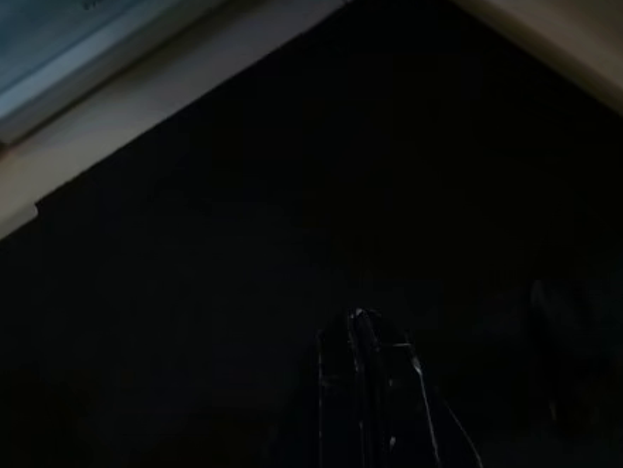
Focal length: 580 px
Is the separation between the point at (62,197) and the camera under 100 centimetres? Yes.
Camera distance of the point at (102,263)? 60 centimetres.
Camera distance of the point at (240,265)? 60 centimetres.
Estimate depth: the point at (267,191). 61 centimetres.
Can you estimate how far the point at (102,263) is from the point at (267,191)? 19 centimetres.
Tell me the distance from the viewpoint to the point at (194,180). 61 centimetres.
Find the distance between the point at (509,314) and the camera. 60 centimetres.
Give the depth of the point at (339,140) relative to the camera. 61 centimetres.
